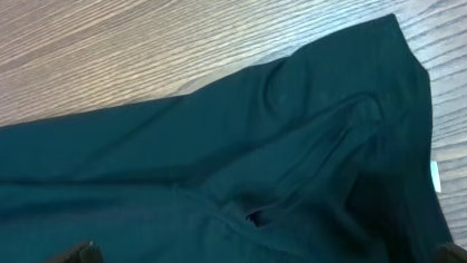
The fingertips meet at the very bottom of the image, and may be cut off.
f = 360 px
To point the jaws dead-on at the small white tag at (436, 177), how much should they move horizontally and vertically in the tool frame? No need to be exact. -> Right by 142 millimeters, down by 90 millimeters.
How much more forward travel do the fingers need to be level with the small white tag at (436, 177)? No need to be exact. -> 185 millimeters.
